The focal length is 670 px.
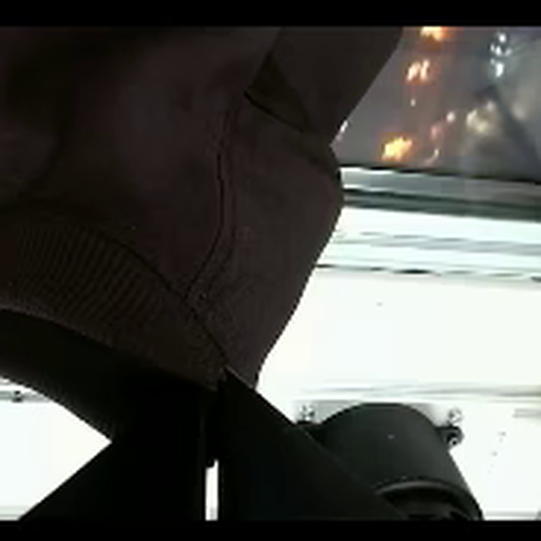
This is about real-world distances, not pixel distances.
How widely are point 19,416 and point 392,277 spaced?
0.26 meters

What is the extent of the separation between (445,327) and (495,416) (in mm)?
88

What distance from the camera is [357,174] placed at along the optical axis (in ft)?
1.27

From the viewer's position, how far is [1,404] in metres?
0.42

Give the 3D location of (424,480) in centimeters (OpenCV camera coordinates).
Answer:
(8.8, 12.0, 38.7)

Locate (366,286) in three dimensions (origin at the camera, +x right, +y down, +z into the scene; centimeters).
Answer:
(5.9, 1.0, 42.2)

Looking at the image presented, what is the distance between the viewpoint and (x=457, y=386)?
1.529 ft

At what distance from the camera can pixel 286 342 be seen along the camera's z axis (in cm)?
43.1

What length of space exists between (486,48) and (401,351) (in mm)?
187

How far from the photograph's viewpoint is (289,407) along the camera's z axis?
17.85 inches

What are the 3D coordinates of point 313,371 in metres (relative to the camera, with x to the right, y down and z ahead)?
(0.028, 0.067, 0.444)

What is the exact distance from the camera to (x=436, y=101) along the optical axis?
0.38 meters

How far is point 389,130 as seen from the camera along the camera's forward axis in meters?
0.38

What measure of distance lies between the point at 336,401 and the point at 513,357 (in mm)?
120

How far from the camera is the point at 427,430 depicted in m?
0.45

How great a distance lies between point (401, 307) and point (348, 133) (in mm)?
119

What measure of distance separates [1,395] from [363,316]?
0.24m

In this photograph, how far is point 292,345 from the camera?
1.420ft
